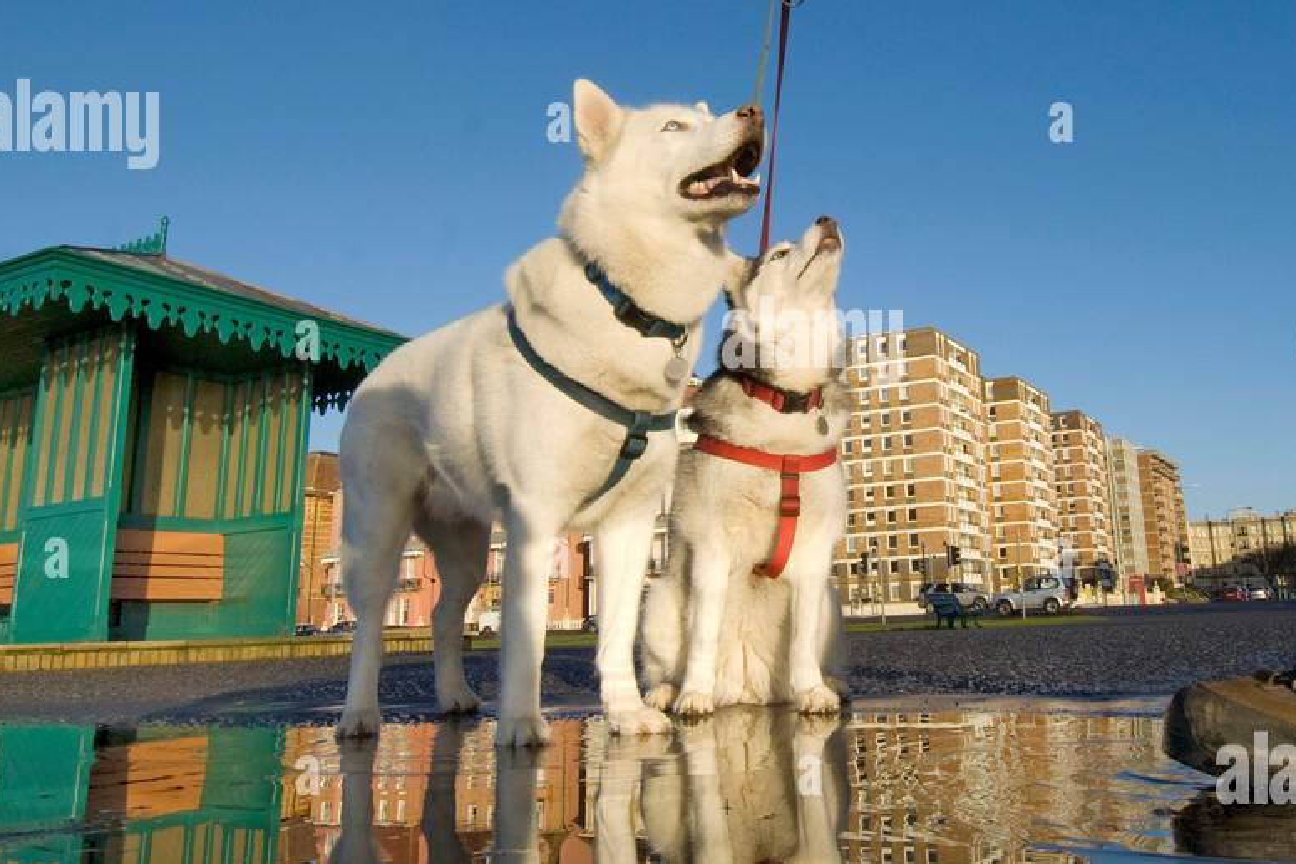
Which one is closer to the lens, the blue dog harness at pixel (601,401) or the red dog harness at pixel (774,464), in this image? The blue dog harness.
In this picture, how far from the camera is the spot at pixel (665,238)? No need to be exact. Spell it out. One hundred forty-five centimetres.
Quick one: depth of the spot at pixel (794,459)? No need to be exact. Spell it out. One hundred sixty-six centimetres.
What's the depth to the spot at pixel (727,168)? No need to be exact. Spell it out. One hundred fifty-two centimetres.
